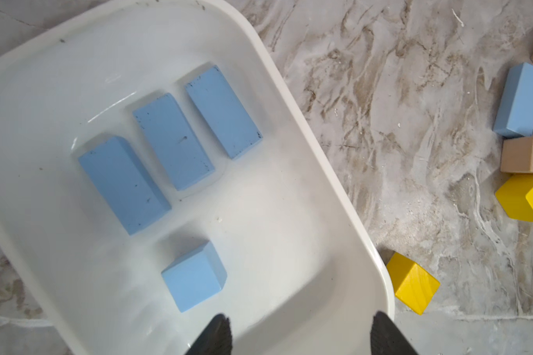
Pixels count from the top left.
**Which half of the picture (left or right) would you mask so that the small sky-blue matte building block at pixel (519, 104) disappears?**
right

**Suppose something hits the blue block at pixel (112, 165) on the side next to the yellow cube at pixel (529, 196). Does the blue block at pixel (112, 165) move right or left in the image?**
left

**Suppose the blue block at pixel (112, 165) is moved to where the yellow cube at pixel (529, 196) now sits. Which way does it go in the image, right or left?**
right

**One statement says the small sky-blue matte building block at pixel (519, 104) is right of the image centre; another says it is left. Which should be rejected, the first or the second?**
the second

